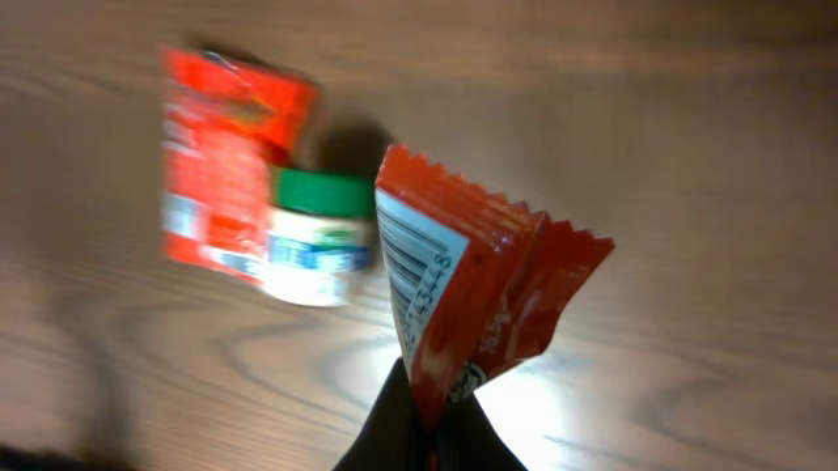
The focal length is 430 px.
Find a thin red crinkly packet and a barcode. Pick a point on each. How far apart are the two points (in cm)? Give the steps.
Thin red crinkly packet: pixel (240, 104), depth ~ 30.4 cm
Barcode: pixel (181, 208), depth ~ 32.4 cm
Difference in the image plane ~ 9.1 cm
Depth difference = 32.4 - 30.4 = 2.0 cm
Total distance = sqrt(difference in the image plane**2 + depth difference**2) = sqrt(9.1**2 + 2.0**2) = 9.3 cm
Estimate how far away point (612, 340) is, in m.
0.278
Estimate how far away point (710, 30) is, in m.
0.242
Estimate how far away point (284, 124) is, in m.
0.304
